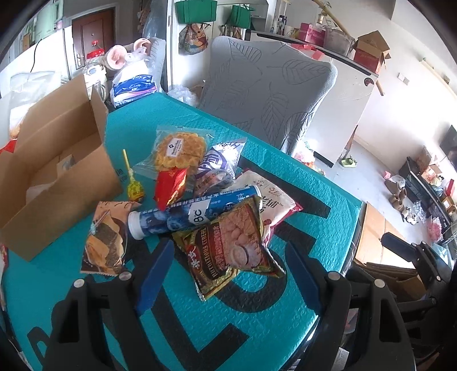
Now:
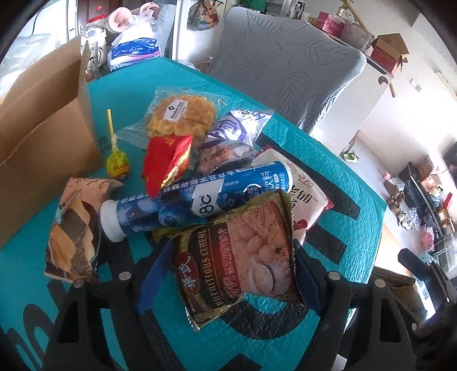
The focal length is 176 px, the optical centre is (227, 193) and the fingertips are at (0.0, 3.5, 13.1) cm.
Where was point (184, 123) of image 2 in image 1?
[182, 157]
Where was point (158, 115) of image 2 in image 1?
[162, 152]
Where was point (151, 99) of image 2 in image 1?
[154, 138]
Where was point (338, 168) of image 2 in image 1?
[310, 177]
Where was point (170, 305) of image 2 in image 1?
[184, 283]
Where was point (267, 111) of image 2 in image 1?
[242, 140]
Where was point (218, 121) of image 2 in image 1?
[205, 155]
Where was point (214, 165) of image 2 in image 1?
[204, 189]
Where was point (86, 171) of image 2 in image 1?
[111, 195]
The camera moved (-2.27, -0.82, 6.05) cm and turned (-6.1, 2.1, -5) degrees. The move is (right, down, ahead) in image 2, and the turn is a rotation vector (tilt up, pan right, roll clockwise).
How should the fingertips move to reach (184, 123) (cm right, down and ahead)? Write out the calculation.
Same point in image 1: (182, 157)
Lens distortion: small
With the camera's turn undone = (182, 157) rotated by (6.1, -2.1, 5) degrees = (178, 132)
Disparity in y = 132 − 123 = 9 px, too small to triangulate
Depth by eye ≈ 17.0 cm
Right of the camera ≈ -4.6 cm
Down from the camera ≈ -7.3 cm
Offset = (right, down, depth) − fingertips = (-4.6, -7.3, 17.0) − (0.0, 3.5, 13.1) = (-4.6, -10.8, 3.9) cm
Would the fingertips close on that exact spot? no
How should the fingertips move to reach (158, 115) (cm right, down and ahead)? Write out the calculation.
Same point in image 1: (162, 152)
Lens distortion: too large to triangulate
Depth by eye ≈ 17.1 cm
Right of the camera ≈ -7.7 cm
Down from the camera ≈ -8.7 cm
Offset = (right, down, depth) − fingertips = (-7.7, -8.7, 17.1) − (0.0, 3.5, 13.1) = (-7.7, -12.2, 4.0) cm
Would the fingertips close on that exact spot? no
